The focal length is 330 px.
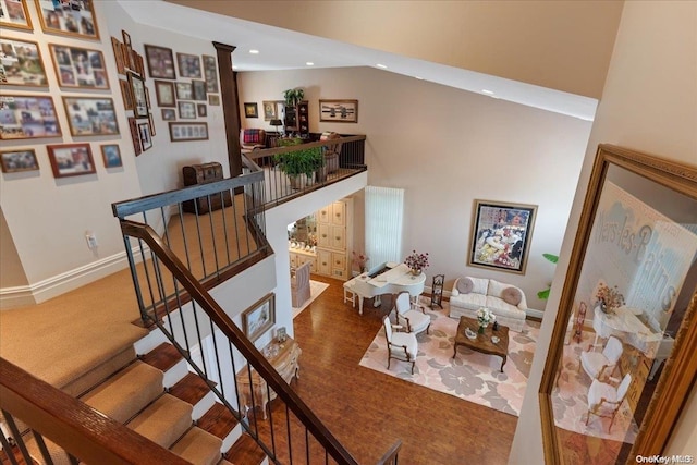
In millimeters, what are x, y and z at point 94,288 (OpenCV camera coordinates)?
(-2236, 488, 2875)

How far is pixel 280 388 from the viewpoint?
1.66 metres

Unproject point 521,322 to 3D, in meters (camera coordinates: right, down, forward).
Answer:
(3.51, 1.84, 6.65)

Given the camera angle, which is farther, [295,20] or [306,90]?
[306,90]

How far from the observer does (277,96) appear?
856 cm

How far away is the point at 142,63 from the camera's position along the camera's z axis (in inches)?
157

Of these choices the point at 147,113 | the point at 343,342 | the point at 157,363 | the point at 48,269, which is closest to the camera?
the point at 157,363

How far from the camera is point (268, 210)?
4.40m

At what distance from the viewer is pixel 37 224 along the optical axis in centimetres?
259

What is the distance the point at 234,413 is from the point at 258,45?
15.8 feet

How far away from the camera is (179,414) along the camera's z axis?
77.8 inches

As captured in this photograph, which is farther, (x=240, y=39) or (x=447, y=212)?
(x=447, y=212)

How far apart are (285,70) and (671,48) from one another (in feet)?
27.4

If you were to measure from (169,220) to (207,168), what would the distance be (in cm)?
93

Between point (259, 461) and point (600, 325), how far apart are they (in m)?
2.08

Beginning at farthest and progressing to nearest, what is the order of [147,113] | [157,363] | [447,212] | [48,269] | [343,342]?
[447,212]
[343,342]
[147,113]
[48,269]
[157,363]

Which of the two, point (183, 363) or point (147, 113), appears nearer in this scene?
point (183, 363)

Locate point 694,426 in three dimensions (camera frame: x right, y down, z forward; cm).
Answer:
(80, 45, 75)

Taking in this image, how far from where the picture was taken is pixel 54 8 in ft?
8.18

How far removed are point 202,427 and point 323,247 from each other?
6.70 metres

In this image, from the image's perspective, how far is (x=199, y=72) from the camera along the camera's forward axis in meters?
4.82

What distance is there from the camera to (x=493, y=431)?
14.9 feet

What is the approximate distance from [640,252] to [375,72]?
7.18m
